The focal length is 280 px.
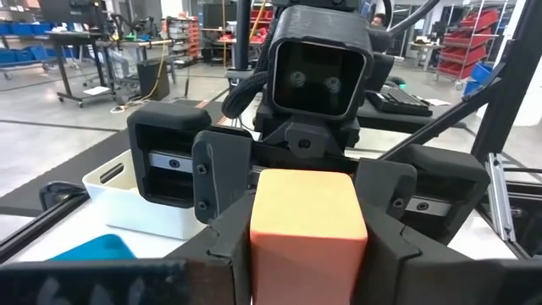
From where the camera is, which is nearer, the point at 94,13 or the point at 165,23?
the point at 94,13

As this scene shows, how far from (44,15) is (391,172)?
4.743 m

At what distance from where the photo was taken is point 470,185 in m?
0.140

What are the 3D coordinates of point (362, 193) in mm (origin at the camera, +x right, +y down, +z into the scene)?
(43, 18, 131)

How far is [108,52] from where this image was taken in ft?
13.046

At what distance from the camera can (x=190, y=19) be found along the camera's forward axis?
4.920m

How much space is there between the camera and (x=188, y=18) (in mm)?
4868

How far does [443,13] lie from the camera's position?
4898 millimetres

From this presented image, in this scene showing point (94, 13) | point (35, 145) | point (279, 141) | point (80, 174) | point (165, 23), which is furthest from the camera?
point (165, 23)

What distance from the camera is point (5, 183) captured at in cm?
214.0

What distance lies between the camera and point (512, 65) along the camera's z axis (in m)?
0.428

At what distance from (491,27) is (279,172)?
5982mm

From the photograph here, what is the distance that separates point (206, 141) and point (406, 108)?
0.853 metres

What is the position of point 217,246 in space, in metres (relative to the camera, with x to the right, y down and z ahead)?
(-0.013, 0.021, 0.063)

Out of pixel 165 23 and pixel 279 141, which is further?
pixel 165 23

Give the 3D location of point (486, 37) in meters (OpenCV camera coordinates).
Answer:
(3.418, -1.879, 4.354)

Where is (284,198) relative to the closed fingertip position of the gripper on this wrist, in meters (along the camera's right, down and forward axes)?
(-0.007, -0.006, -0.025)

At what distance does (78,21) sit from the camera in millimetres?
3602

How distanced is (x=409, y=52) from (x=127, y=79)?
16.901 feet

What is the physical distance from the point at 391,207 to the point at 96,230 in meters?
0.462

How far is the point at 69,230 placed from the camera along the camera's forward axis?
1.415 ft

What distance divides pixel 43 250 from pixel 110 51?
4.480m

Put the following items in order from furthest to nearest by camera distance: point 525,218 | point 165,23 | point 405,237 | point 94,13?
point 165,23
point 94,13
point 525,218
point 405,237

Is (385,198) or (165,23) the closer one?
(385,198)

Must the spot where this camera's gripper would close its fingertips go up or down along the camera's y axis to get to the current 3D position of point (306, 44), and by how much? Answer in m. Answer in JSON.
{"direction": "up", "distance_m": 0.070}

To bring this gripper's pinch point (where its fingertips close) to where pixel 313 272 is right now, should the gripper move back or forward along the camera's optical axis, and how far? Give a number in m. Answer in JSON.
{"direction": "back", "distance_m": 0.031}

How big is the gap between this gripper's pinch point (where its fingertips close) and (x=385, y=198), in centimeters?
4.9
